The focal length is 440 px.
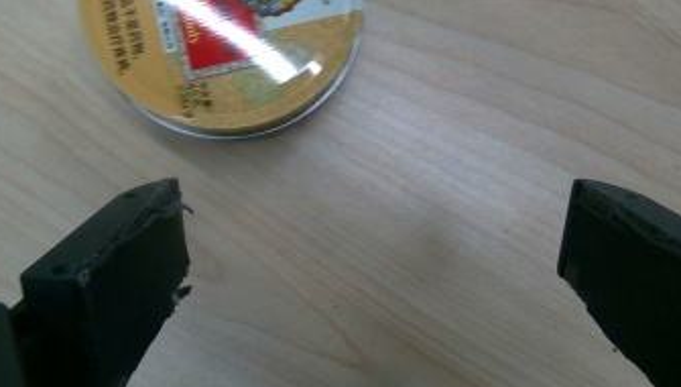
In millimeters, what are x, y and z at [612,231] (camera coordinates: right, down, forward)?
(47, 6, 77)

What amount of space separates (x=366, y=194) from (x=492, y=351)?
2.32 inches

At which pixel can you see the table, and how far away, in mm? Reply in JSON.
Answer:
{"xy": [517, 84], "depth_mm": 135}

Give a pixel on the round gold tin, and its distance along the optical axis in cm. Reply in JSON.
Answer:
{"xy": [220, 27], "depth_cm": 10.5}

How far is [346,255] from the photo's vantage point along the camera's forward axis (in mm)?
128

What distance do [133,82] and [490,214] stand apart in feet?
0.341

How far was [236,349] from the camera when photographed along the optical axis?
124mm

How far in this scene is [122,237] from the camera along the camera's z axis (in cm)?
6.8

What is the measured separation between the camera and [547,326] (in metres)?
0.133

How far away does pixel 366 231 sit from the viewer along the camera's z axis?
0.424 ft

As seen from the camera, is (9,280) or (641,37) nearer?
(9,280)

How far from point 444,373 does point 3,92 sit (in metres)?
0.148

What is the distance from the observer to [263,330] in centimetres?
12.5

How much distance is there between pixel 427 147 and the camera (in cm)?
13.2

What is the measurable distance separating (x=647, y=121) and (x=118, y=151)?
16.1cm

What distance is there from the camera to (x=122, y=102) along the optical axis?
0.124 m

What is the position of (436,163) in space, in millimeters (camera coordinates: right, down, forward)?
(28, -9, 132)
